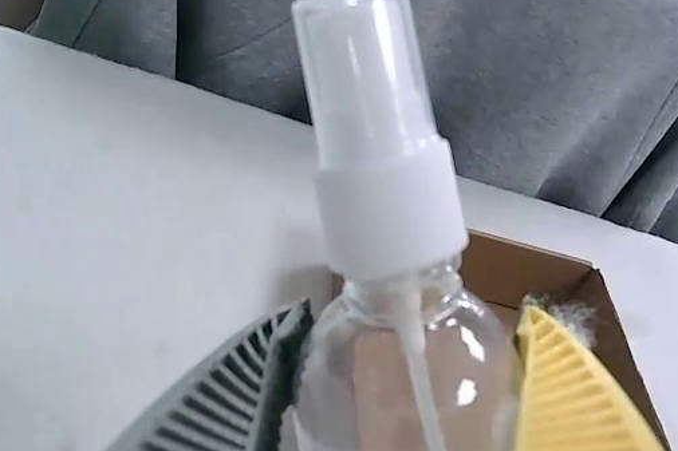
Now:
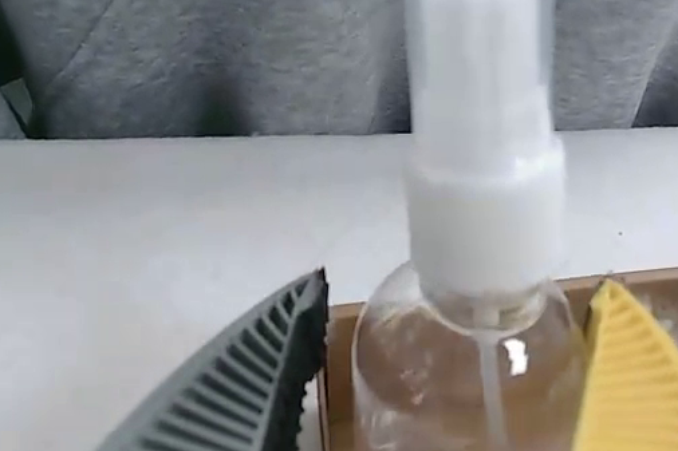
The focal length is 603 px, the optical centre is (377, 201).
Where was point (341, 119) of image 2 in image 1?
hidden
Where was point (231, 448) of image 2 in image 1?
on the gripper
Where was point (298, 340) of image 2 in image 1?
on the gripper
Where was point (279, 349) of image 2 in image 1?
on the gripper
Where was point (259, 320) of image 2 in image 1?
on the gripper
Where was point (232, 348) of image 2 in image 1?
on the gripper
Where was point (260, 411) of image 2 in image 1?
on the gripper
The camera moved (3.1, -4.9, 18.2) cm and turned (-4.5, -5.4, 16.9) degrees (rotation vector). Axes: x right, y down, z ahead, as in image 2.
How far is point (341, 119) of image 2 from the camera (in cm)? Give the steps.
In image 1: hidden, so can't triangulate
Depth by eye: about 35.4 cm
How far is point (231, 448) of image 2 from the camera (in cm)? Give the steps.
In image 1: it moves with the camera, so can't triangulate
Depth by eye: about 8.6 cm
